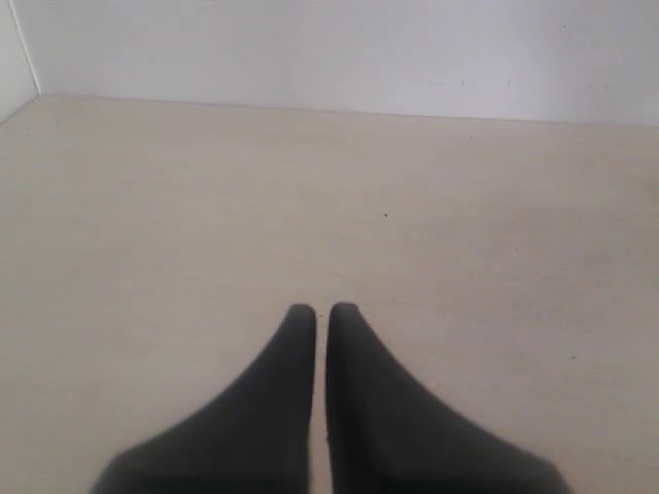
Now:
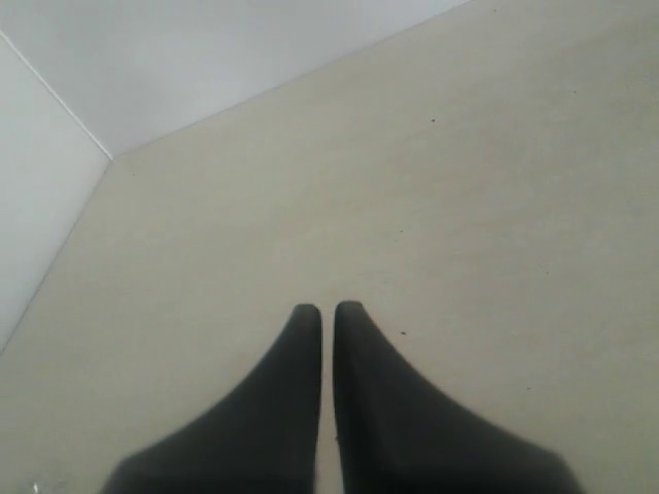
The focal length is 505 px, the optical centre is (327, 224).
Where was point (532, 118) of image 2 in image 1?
[483, 253]
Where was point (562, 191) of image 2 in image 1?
[493, 338]
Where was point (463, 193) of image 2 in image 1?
[403, 302]
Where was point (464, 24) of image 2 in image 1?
[445, 133]
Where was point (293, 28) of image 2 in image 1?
[290, 66]
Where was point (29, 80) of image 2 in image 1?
out of view
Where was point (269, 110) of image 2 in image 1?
[235, 131]
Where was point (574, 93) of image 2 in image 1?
[524, 244]
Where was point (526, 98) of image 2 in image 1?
[482, 230]
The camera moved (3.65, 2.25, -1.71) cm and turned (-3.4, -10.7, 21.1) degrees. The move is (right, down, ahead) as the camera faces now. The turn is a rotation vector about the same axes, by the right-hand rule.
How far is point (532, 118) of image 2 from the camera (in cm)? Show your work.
Match in image 1: (483, 253)
Lens distortion: small
With the camera's turn undone = (483, 253) rotated by (3.4, 10.7, -21.1) degrees = (587, 144)
Shift in x = 587 − 532 = 55 px
Pixels from centre = 587 − 327 = 260 px
Depth = (focal length × move right − pixels from centre × move ahead) ÷ shift = (505 × 3.65 − 260 × (-1.71)) ÷ 55 = (1843.25 − (-444.6)) ÷ 55 = 2287.85 ÷ 55 = 41.6 cm
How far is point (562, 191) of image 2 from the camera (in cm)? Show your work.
Match in image 1: (493, 338)
Lens distortion: small
With the camera's turn undone = (493, 338) rotated by (3.4, 10.7, -21.1) degrees = (630, 226)
Shift in x = 630 − 562 = 68 px
Pixels from centre = 630 − 327 = 303 px
Depth = (focal length × move right − pixels from centre × move ahead) ÷ shift = (505 × 3.65 − 303 × (-1.71)) ÷ 68 = (1843.25 − (-518.13)) ÷ 68 = 2361.38 ÷ 68 = 34.7 cm
